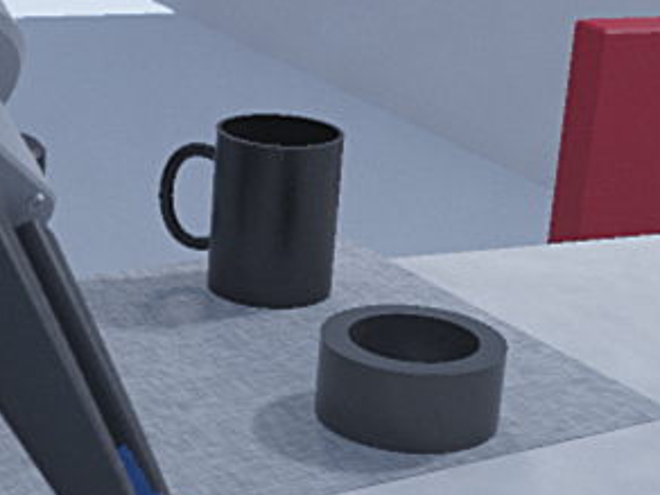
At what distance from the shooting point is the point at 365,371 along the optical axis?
3.314 ft

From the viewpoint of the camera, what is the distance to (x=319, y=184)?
3.925ft

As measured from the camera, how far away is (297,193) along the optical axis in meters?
1.19

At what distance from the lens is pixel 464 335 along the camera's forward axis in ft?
3.53

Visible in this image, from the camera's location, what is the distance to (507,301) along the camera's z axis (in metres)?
1.26

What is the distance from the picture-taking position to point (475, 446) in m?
1.03

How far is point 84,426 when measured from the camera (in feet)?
1.29

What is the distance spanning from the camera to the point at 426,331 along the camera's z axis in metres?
1.09
